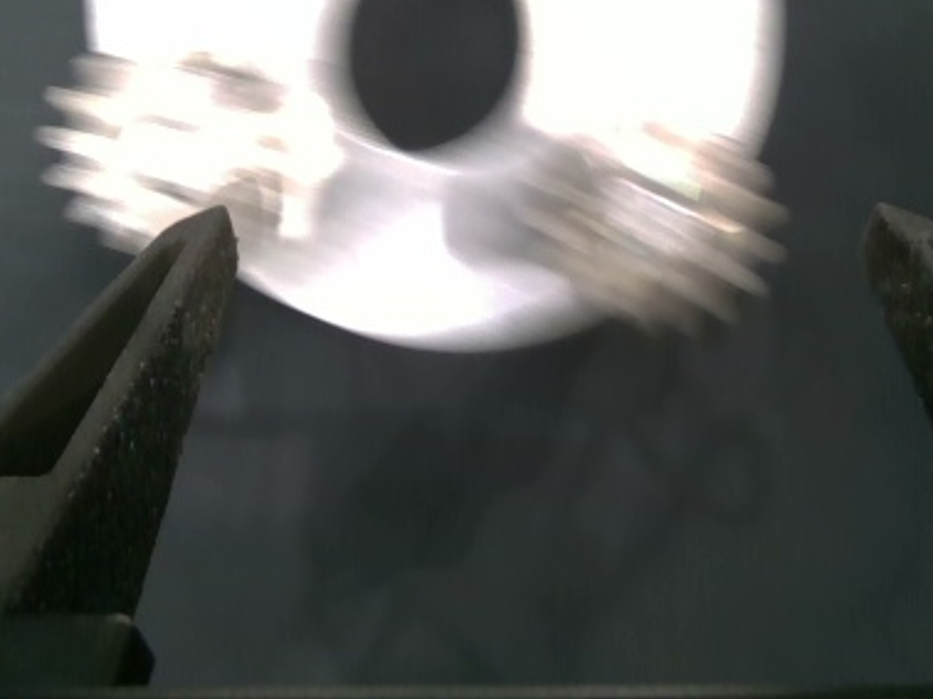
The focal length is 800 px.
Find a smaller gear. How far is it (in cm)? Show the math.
Location: (652, 218)
Edges: (602, 305), (724, 140)
Span in the image = √((724 − 602)² + (305 − 140)²) = 205 px
Real span ≈ 4.7 cm
Depth = focal length × real span / span in the image = 800 × 4.7 / 205 = 18.3 cm
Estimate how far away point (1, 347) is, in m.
0.198
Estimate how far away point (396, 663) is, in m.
0.231
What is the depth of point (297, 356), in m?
0.203
